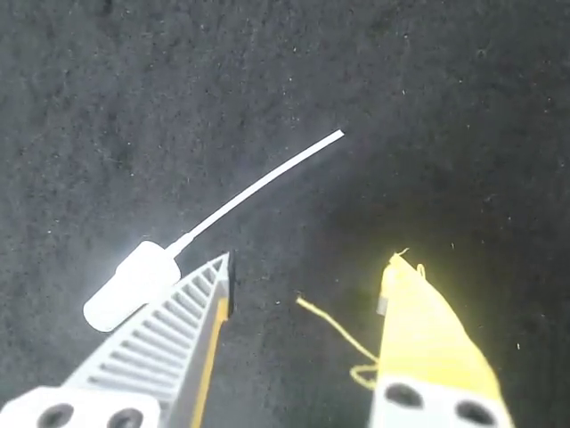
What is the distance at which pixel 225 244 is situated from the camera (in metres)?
0.193

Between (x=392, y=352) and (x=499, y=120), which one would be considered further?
(x=499, y=120)

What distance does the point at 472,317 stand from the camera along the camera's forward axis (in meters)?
0.192

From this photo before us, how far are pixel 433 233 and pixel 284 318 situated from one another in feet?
0.265

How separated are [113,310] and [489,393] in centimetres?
16.8

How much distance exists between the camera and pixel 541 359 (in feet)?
0.633

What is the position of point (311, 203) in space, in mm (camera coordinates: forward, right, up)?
(190, 17, 2)

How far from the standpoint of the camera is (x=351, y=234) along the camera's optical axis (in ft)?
0.626

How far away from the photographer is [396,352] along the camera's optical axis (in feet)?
0.292

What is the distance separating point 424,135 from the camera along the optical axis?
18.6 cm

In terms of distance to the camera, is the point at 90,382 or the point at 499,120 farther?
the point at 499,120

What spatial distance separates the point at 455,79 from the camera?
184 millimetres

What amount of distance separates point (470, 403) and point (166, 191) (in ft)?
0.501

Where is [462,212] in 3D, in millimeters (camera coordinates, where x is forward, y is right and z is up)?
(189, 87, -2)

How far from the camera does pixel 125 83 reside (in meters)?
0.188

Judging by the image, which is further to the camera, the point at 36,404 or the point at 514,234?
the point at 514,234

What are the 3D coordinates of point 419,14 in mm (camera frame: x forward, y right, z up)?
(182, 65, 86)

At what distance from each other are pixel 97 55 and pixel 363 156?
0.131 metres

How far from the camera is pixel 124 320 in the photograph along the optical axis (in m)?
0.195

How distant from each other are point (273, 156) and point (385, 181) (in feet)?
0.174

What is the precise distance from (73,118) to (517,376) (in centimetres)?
24.4
